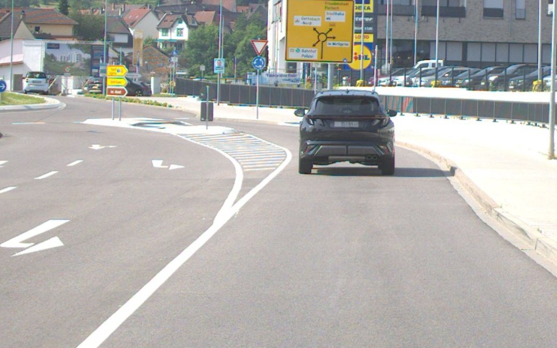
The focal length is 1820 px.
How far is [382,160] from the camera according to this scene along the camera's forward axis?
34.8 meters

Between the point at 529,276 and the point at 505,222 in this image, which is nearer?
the point at 529,276

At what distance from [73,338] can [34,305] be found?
185 centimetres

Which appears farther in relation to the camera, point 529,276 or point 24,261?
point 24,261

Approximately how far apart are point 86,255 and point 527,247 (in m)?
4.55

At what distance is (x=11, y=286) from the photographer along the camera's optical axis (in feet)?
48.9

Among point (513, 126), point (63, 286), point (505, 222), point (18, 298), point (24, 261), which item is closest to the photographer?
point (18, 298)

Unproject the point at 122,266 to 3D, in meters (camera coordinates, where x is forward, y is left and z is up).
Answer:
(16.43, 1.40, -0.83)

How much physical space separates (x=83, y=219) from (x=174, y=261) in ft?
18.7

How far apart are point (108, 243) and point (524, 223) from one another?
490 centimetres

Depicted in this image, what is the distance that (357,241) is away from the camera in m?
19.5

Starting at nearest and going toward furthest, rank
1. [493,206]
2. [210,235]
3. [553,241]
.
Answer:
[553,241] < [210,235] < [493,206]

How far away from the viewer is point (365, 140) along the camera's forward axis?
34.2m

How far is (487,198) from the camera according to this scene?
89.7 feet

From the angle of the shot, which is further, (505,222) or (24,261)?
(505,222)

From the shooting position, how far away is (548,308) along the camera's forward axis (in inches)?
527

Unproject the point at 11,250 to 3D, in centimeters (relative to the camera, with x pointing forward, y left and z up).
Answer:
(1820, 263, -75)

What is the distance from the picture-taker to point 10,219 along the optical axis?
75.0 feet

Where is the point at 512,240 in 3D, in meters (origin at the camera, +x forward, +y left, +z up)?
(19.82, -2.55, -0.72)

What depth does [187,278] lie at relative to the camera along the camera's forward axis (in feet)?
50.8

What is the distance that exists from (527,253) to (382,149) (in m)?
16.2

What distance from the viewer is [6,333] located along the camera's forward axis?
11.9 metres

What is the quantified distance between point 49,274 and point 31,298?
187cm
